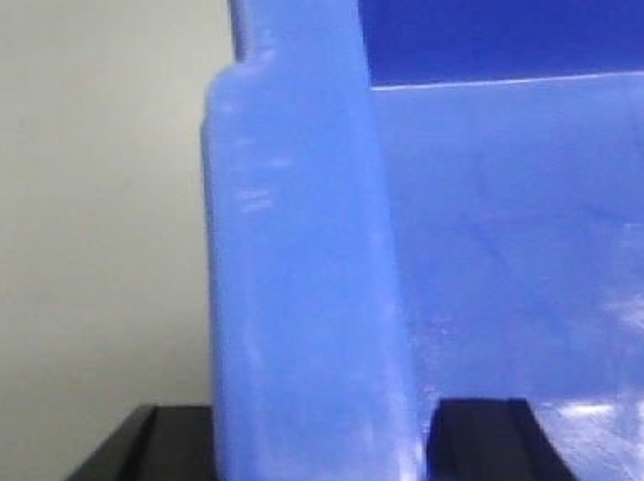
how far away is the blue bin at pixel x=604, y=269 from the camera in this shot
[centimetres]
~28.5 centimetres.

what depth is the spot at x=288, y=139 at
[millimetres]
~94 millimetres.

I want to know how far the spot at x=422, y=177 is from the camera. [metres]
~0.290 metres.

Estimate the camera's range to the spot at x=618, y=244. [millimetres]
~289 millimetres.

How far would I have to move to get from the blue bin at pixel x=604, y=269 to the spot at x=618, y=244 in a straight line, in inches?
~0.4 inches.

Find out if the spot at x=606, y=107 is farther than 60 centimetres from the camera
No.

